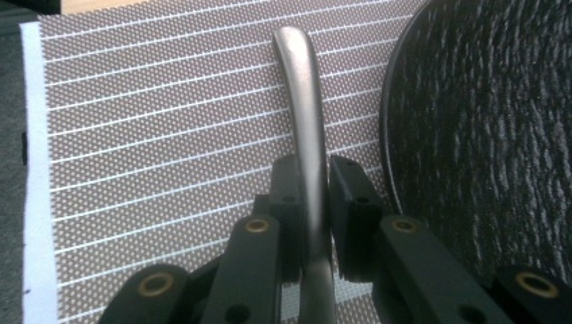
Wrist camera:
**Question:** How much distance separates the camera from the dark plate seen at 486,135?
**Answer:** 13.0 centimeters

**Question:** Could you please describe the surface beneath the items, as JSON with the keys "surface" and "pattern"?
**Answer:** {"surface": "greyish-brown woven-looking mat", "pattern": "thin white stripes"}

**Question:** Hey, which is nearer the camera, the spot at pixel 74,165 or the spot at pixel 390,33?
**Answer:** the spot at pixel 74,165

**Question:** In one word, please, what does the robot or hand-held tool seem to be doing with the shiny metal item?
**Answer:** Grasping

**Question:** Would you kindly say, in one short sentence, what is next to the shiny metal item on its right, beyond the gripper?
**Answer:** A dark, round, plate-like object is to the right of the metal item.

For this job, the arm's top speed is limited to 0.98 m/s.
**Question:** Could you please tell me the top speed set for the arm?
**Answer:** 0.98 m/s

